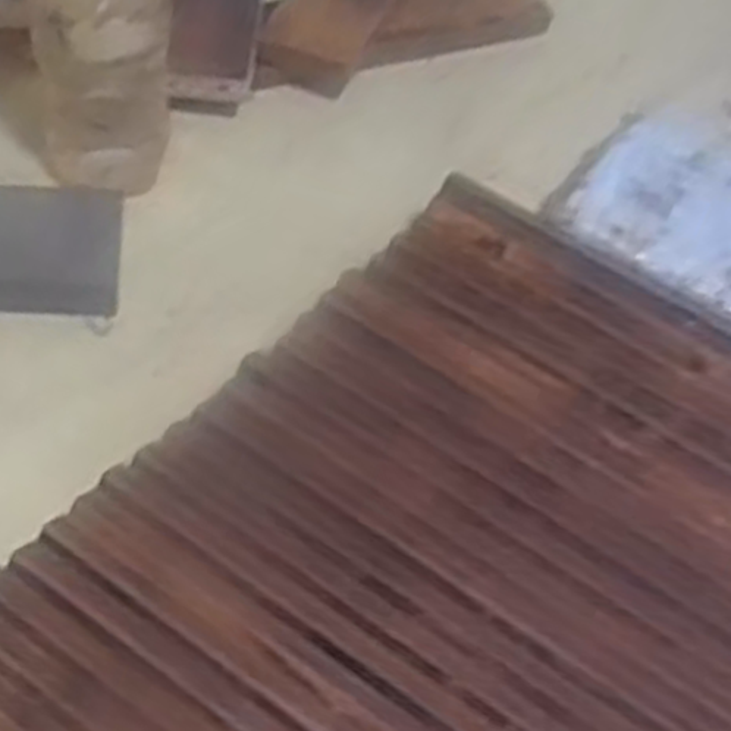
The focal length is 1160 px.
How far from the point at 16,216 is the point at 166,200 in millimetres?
92

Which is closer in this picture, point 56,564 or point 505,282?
point 56,564

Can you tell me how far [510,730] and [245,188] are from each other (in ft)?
1.175

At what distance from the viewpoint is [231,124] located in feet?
2.330

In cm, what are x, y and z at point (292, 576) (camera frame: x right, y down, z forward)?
(-3.1, 8.9, 48.3)

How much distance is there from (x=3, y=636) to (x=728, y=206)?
0.428 meters

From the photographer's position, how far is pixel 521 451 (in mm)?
535

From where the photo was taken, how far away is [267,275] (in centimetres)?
65.1

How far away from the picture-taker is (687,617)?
1.661 feet

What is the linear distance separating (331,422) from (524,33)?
0.373 meters

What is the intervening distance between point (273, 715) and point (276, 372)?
0.544 feet

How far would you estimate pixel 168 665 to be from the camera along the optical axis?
45.1cm

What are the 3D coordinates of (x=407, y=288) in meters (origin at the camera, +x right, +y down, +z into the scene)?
(0.018, -0.037, 0.582)

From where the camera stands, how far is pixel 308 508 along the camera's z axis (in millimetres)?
501

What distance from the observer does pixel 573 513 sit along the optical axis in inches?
20.58

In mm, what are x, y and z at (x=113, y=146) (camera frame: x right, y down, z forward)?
(-141, -122, 644)

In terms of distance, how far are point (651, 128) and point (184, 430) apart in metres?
0.323

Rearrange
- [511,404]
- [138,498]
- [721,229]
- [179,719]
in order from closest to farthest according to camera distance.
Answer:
[179,719], [138,498], [511,404], [721,229]

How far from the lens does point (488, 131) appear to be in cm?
73.5

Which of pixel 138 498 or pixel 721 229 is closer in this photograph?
pixel 138 498

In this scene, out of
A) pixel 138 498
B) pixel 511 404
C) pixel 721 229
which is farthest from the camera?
pixel 721 229

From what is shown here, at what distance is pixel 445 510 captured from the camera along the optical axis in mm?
510
